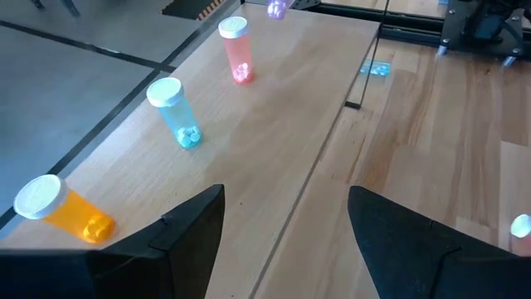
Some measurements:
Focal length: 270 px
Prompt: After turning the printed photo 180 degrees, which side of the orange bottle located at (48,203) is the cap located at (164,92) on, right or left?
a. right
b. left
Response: b.

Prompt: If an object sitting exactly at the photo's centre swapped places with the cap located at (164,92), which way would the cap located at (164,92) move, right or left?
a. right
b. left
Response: a.

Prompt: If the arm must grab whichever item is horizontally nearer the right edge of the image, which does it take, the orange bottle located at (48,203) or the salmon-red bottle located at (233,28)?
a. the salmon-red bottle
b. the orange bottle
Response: a.

